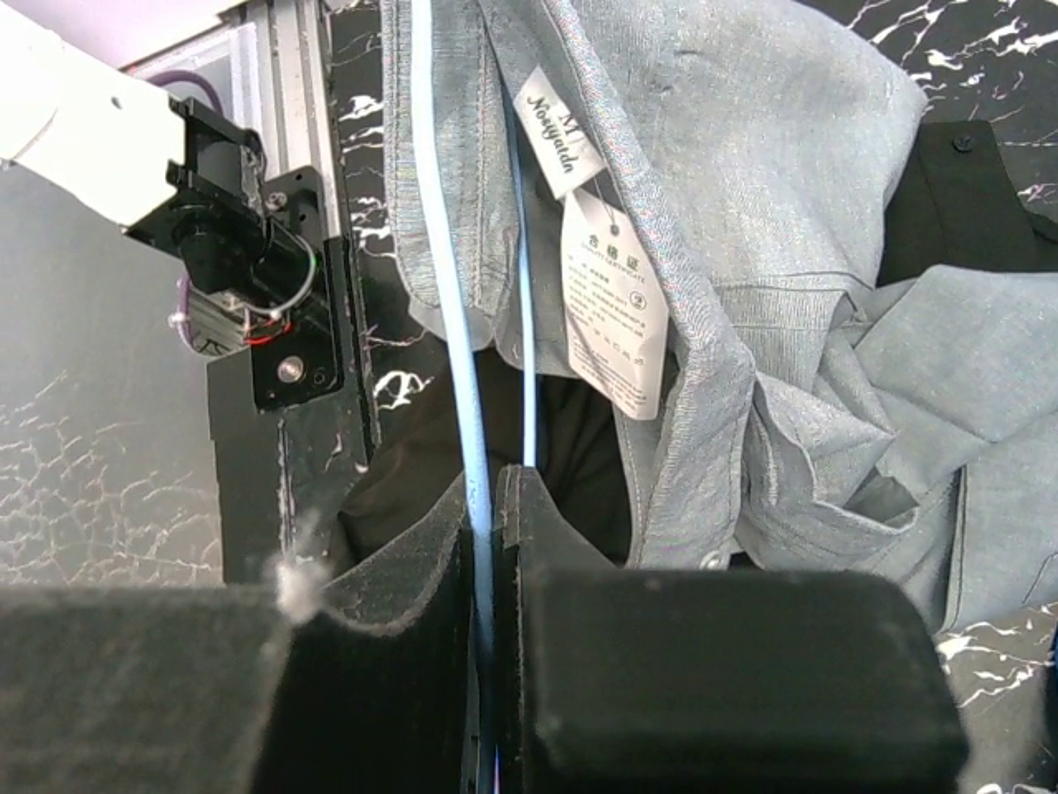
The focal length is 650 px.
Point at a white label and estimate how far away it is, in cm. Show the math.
Pixel: (567, 156)
Endpoints: (521, 92), (581, 182)
Size in pixels = √((581 − 521)² + (182 − 92)²) = 108 px
True size ≈ 3.0 cm
Depth = focal length × true size ÷ size in pixels = 650 × 3.0 ÷ 108 = 18.1 cm
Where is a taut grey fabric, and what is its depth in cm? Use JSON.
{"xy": [872, 429], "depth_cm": 25.5}
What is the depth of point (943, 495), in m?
0.322
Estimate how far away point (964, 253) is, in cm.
34.9
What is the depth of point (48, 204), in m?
0.614
